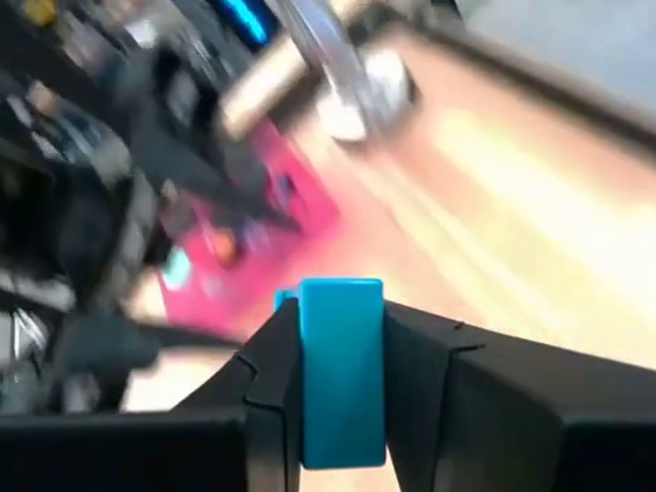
Please tell me the depth of point (558, 213) as seen from the camera. In centimetres, please. A rough figure will do. Format: JSON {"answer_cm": 42}
Say the depth of the teal rectangle seen at (342, 368). In centimetres, please. A rough figure will do. Format: JSON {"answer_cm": 9}
Find the distance between point (638, 347) and the camera. In centimetres, please. A rough figure will do. Format: JSON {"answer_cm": 35}
